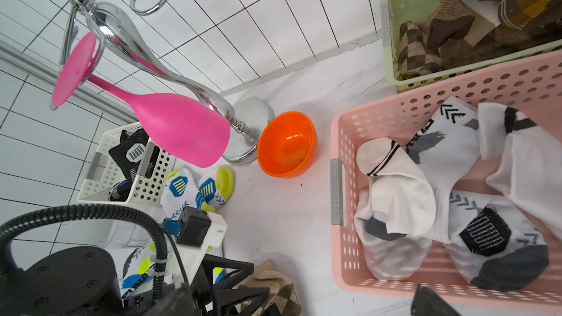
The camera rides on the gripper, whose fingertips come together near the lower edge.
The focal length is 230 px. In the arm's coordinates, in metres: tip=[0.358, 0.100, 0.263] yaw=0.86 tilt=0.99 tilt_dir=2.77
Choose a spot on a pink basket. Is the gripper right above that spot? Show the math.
Pink basket: pixel (345, 249)
Going straight down, the gripper lands at: (374, 294)
Error right in the image ≈ -0.031 m
Error up in the image ≈ 0.042 m
Image right, in the arm's axes = (cos(yaw), sin(yaw)) = (cos(0.86), sin(0.86)) = (0.652, 0.758)
Image up, in the arm's axes = (-sin(yaw), cos(yaw)) = (-0.758, 0.652)
Move = error right · image right + error up · image up = -0.031 · (0.652, 0.758) + 0.042 · (-0.758, 0.652) = (-0.052, 0.004) m
Goal = tip + move = (0.358, 0.100) + (-0.052, 0.004) = (0.306, 0.104) m
Distance to move = √((-0.052)² + 0.004²) = 0.052 m
Lined up (within 0.02 m)? 0.052 ≥ 0.02, so no
